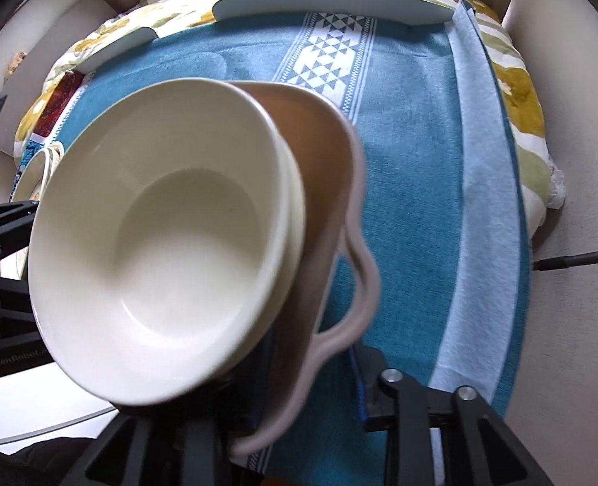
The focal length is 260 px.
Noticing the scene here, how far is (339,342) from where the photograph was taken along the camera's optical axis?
0.207 ft

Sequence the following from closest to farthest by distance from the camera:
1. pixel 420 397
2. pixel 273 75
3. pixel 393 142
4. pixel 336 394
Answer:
pixel 420 397
pixel 336 394
pixel 393 142
pixel 273 75

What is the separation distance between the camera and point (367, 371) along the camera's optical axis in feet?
0.26

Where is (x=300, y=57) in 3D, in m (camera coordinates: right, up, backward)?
(0.000, 0.153, -0.169)

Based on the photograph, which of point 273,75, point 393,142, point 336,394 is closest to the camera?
point 336,394

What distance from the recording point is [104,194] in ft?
0.31

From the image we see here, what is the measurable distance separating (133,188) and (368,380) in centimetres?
13.2

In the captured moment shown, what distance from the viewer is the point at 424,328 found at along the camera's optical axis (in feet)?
0.37

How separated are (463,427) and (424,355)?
0.06 m

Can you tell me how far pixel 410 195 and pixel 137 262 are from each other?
143mm

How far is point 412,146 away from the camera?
13.6cm

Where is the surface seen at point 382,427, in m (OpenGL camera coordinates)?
(0.026, -0.058, -0.062)

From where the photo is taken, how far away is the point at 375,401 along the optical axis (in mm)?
67

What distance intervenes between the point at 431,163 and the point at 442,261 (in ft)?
0.19

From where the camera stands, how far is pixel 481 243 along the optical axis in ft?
0.34

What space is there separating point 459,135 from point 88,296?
0.22m

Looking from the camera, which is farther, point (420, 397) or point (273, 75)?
point (273, 75)

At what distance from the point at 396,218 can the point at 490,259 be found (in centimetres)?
5.4

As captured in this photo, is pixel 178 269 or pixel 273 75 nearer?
pixel 178 269

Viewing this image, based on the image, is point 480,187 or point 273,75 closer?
point 480,187

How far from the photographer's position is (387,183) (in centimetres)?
13.3

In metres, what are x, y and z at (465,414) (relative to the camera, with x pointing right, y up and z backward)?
(0.052, -0.052, -0.053)

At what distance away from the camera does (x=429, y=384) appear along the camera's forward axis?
0.10m
